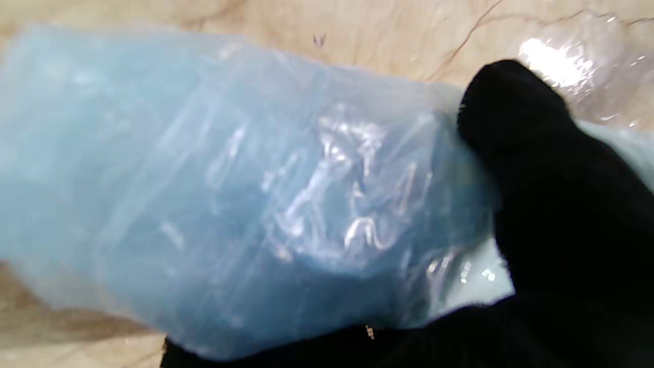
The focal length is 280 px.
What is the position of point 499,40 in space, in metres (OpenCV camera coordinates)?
(0.084, -0.070, 0.134)

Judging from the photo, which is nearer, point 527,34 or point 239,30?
point 239,30

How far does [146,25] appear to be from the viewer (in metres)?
0.078

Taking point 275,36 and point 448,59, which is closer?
point 275,36

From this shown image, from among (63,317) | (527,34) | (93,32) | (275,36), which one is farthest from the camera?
(527,34)

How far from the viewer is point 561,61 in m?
0.161

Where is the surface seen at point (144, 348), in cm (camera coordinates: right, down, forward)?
(-9.6, 8.7, 14.6)

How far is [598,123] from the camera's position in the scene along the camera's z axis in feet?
0.720

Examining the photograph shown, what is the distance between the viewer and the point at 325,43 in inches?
4.04

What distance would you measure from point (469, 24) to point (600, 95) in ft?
0.507

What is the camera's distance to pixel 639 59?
196 millimetres

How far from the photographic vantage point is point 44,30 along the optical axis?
0.230ft

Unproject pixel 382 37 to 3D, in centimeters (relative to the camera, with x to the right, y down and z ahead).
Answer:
(2.3, -5.8, 11.0)

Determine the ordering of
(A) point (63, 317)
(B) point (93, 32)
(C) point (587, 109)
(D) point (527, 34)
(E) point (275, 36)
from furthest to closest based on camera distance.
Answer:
1. (C) point (587, 109)
2. (D) point (527, 34)
3. (A) point (63, 317)
4. (E) point (275, 36)
5. (B) point (93, 32)

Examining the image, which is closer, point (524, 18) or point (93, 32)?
point (93, 32)

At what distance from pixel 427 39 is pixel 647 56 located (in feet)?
0.686

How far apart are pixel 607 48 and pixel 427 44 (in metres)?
0.147

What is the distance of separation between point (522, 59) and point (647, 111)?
8.15 inches

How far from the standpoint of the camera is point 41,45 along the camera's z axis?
0.069 meters

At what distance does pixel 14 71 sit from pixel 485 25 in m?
0.167

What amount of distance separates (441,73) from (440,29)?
0.020 metres

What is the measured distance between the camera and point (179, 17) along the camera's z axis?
0.081 metres

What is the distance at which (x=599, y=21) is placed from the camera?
157mm
